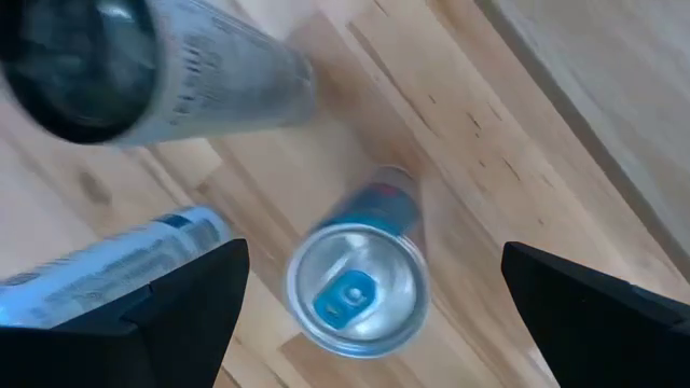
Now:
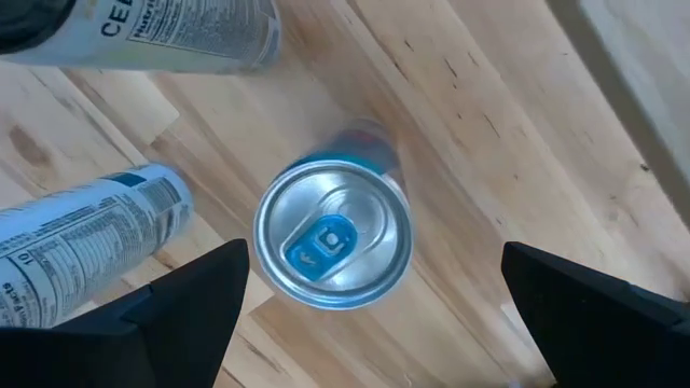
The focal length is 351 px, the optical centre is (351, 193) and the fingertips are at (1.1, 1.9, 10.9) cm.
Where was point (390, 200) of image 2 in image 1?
[407, 259]
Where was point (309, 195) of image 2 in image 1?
[335, 253]
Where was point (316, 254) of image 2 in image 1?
[340, 306]
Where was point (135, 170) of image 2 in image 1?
[182, 212]
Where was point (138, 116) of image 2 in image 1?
[186, 163]
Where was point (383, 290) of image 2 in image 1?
[402, 340]
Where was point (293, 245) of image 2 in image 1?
[321, 297]
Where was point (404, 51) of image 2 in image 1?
[428, 104]
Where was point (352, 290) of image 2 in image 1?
[373, 339]
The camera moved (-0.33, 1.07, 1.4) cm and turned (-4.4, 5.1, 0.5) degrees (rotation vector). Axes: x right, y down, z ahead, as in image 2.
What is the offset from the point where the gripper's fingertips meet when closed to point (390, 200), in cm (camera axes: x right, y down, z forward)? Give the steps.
In image 1: (407, 259)
Lens distortion: small
Corrected for the turn = (407, 259) rotated by (4.4, -5.1, -0.5) degrees = (375, 231)
Disparity in y = 231 − 200 = 31 px
Pixels from centre = 231 − 193 = 38 px
Depth = (focal length × move down − pixels from centre × move ahead) / disparity = (351 × 1.07 − 38 × 1.4) / 31 = (375.57 − 53.2) / 31 = 322.37 / 31 = 10.4 cm
Right of the camera = (x − centre x) × depth / focal length = (390 − 351) × 10.4 / 351 = 1.2 cm
Down from the camera = (y − centre y) × depth / focal length = (200 − 193) × 10.4 / 351 = 0.2 cm
Offset = (right, down, depth) − fingertips = (1.2, 0.2, 10.4) − (1.1, 1.9, 10.9) = (0.1, -1.7, -0.5) cm
Would closing now pinch that exact spot? maybe
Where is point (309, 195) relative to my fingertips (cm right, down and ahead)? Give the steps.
In image 1: (335, 253)
Lens distortion: small
Corrected for the turn = (335, 253) rotated by (4.4, -5.1, -0.5) degrees = (304, 226)
Disparity in y = 226 − 195 = 31 px
Pixels from centre = 226 − 193 = 33 px
Depth = (focal length × move down − pixels from centre × move ahead) / disparity = (351 × 1.07 − 33 × 1.4) / 31 = (375.57 − 46.2) / 31 = 329.37 / 31 = 10.6 cm
Right of the camera = (x − centre x) × depth / focal length = (309 − 351) × 10.6 / 351 = -1.3 cm
Down from the camera = (y − centre y) × depth / focal length = (195 − 193) × 10.6 / 351 = 0.1 cm
Offset = (right, down, depth) − fingertips = (-1.3, 0.1, 10.6) − (1.1, 1.9, 10.9) = (-2.4, -1.8, -0.3) cm
Would closing now pinch that exact spot? maybe
